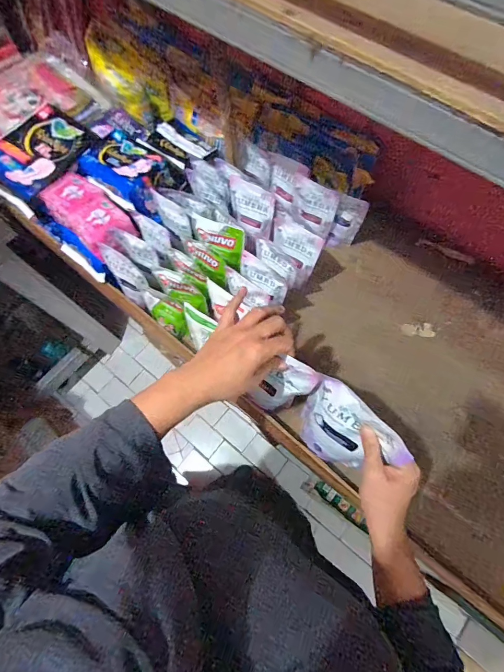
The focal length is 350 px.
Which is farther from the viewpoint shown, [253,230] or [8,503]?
[253,230]

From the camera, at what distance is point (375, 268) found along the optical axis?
65.1 centimetres

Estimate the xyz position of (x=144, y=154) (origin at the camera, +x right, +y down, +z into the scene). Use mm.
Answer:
(-185, -314, 594)

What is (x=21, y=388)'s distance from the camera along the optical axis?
46.57 inches

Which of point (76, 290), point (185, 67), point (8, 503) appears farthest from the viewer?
point (76, 290)

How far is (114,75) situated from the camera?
2.239 ft

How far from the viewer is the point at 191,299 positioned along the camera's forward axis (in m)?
0.582

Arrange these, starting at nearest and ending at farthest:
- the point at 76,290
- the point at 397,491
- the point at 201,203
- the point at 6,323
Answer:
the point at 397,491 < the point at 201,203 < the point at 6,323 < the point at 76,290

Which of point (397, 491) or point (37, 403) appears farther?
point (37, 403)

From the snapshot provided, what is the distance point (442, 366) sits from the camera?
59.8cm

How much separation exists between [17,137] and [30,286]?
0.497 metres

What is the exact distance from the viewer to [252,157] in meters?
0.635

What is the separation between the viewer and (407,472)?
0.388 meters

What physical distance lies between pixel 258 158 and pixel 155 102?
0.885 ft

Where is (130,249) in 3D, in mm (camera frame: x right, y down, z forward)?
(-196, -140, 556)

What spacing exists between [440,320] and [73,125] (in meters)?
0.779

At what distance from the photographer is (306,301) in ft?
2.171

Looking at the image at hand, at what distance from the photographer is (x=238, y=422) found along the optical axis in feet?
4.414

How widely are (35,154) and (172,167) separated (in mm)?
246

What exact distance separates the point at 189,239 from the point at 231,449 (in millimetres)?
956

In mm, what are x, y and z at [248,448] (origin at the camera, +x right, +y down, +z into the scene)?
(-11, 428, 1314)

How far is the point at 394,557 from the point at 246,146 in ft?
2.148

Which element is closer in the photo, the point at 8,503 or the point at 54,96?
the point at 8,503
